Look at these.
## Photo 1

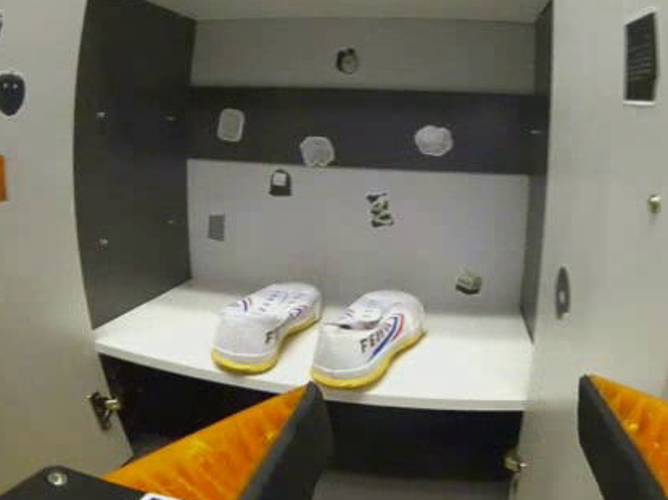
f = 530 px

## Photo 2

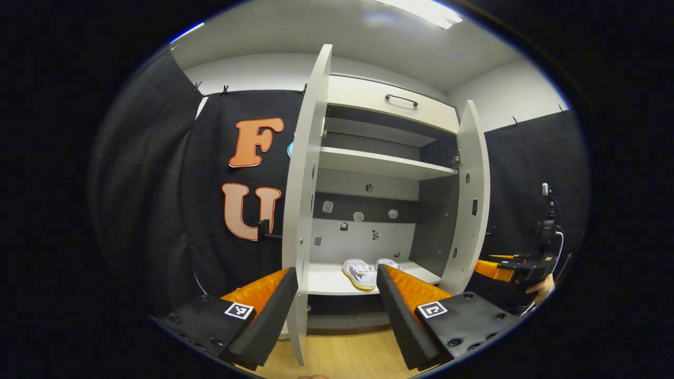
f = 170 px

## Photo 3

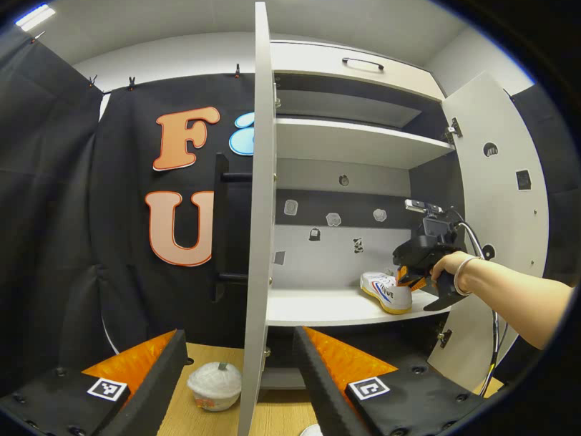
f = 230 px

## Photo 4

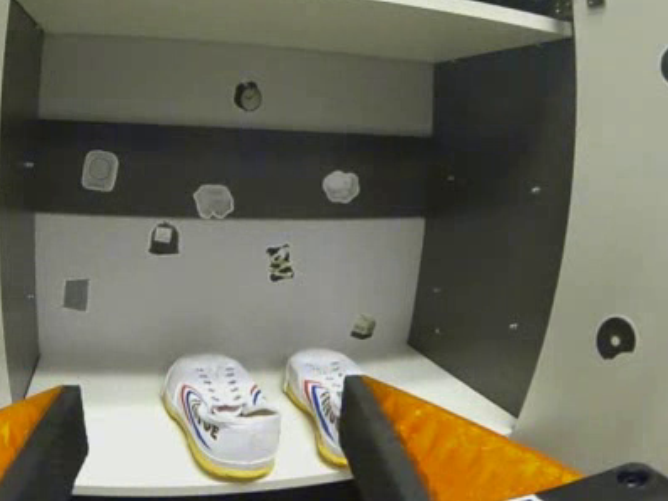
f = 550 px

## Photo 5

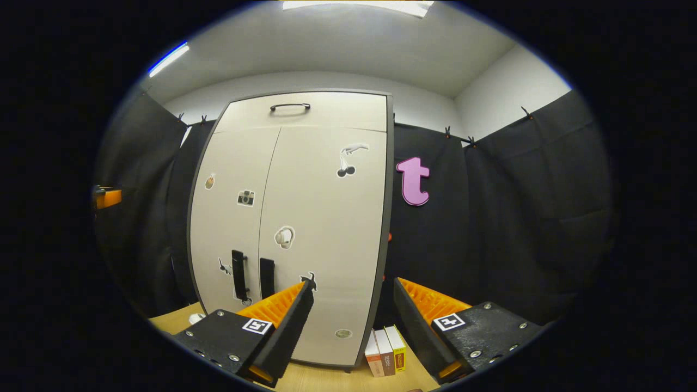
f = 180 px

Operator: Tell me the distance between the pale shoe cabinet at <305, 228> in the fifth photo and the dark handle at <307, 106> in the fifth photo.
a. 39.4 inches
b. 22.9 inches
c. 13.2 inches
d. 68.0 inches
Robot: c
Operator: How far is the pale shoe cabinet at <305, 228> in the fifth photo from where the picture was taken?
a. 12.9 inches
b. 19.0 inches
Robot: a
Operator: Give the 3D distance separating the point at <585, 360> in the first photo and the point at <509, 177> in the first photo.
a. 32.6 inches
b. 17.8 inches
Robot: b
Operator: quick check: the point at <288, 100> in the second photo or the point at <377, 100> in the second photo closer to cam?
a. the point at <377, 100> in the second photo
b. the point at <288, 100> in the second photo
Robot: a
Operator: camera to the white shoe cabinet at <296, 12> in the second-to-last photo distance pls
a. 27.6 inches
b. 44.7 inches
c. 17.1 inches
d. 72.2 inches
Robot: c
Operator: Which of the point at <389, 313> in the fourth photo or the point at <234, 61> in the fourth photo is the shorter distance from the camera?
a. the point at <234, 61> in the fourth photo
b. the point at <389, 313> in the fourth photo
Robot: a
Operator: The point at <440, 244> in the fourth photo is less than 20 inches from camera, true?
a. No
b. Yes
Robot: a
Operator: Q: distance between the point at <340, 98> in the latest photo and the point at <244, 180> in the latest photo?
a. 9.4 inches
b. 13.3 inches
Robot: b
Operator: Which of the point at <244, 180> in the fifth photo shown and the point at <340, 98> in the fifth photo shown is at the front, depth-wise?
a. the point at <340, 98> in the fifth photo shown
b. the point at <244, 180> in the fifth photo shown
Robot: b
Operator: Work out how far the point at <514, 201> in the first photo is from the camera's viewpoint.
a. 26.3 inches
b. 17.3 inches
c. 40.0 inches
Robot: a
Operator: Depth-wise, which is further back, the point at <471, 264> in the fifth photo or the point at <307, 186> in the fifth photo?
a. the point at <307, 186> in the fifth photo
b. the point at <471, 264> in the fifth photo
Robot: b
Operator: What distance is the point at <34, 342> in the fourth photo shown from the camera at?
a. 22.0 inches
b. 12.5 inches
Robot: a
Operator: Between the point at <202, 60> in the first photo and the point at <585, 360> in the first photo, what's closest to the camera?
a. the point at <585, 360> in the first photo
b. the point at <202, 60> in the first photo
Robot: a
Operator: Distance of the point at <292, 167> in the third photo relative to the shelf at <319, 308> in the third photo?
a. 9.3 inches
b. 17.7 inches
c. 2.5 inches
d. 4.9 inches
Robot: b
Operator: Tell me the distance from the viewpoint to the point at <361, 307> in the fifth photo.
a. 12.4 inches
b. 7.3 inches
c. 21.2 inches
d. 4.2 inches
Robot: a
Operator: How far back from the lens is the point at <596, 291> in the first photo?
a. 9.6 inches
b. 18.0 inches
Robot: a
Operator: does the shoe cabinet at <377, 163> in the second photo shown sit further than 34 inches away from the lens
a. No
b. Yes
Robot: a
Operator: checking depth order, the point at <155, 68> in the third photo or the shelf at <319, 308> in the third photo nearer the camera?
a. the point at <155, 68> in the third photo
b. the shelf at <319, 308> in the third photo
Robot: b
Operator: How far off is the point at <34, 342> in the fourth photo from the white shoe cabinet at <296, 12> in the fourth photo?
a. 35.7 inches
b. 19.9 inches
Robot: b
